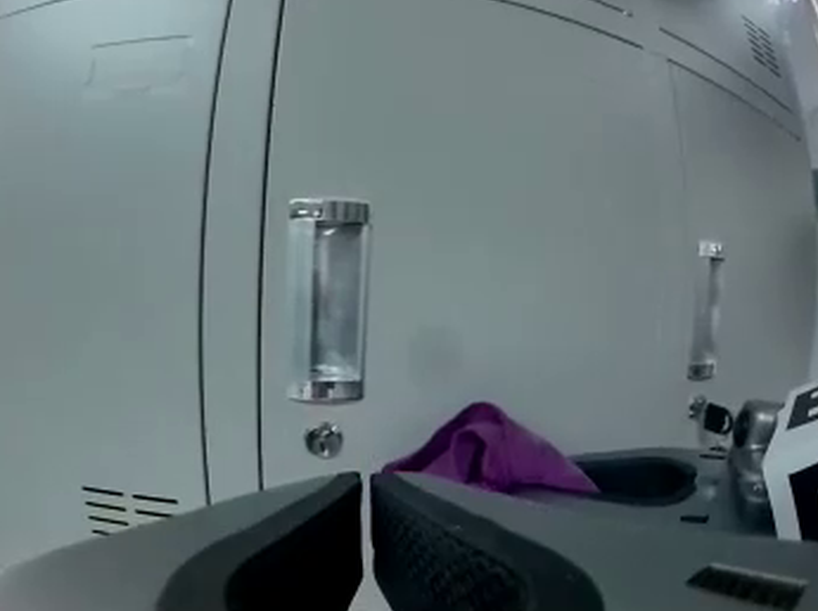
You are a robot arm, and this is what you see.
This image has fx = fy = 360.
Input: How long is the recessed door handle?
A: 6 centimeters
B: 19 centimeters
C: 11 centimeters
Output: C: 11 centimeters
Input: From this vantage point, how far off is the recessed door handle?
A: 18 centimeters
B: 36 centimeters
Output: A: 18 centimeters
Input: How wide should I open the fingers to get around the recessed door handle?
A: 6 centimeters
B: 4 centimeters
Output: B: 4 centimeters
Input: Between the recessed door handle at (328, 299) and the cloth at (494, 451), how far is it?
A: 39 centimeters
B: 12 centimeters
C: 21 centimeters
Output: B: 12 centimeters
